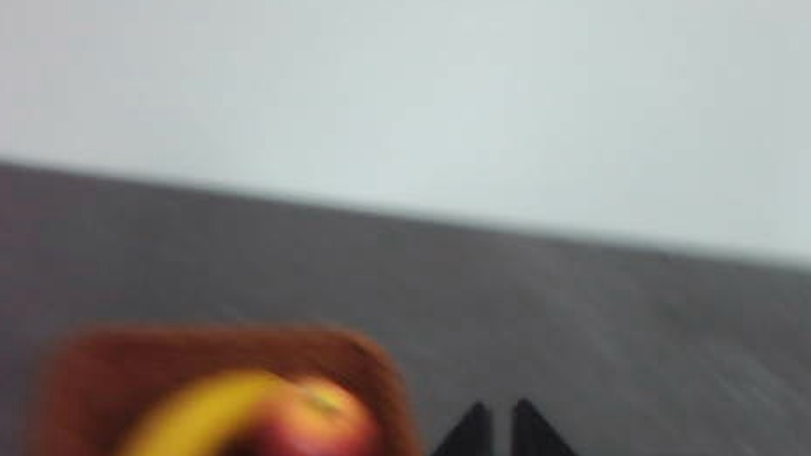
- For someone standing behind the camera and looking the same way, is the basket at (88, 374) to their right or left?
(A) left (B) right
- (A) left
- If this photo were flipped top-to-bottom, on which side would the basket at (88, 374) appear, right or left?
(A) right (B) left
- (B) left
